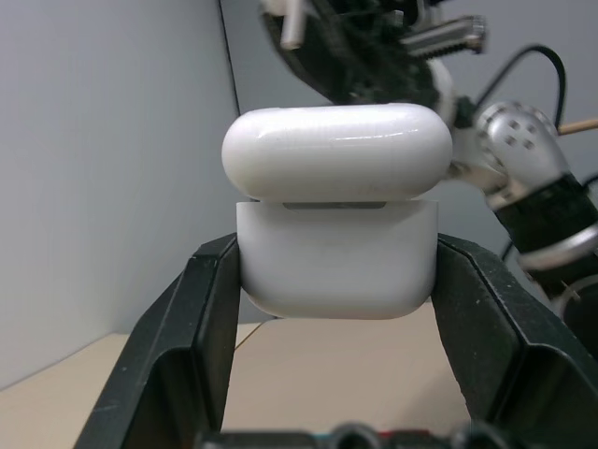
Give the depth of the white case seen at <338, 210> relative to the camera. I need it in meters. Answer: It's 0.087 meters away.
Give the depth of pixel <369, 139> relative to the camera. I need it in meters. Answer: It's 0.074 meters away.
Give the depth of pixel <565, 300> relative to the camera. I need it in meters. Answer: It's 0.270 meters away.
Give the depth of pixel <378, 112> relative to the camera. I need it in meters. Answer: It's 0.076 meters away.
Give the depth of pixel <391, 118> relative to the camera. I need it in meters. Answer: It's 0.075 meters away.
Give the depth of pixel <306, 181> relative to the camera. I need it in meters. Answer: It's 0.078 meters away.
